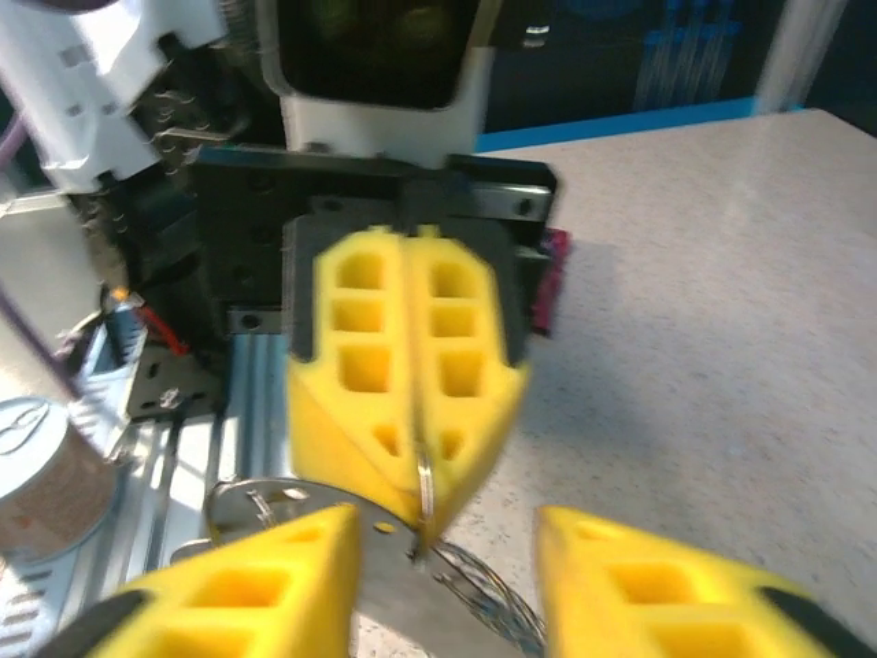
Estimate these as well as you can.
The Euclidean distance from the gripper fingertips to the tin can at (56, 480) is 0.29 metres.
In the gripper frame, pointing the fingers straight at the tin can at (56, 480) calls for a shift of 0.21 metres left and 0.13 metres down.
